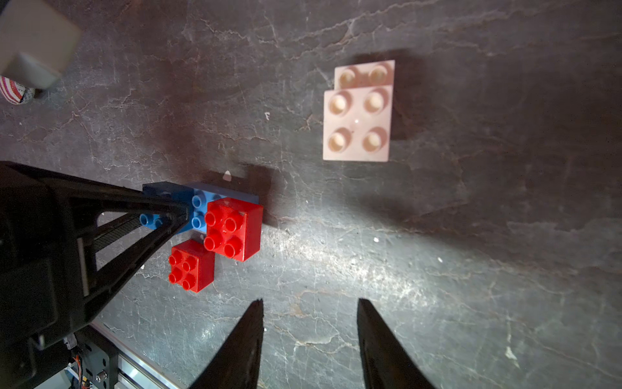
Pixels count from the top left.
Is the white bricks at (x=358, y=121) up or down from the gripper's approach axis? up
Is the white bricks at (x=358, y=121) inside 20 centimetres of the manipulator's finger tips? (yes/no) yes
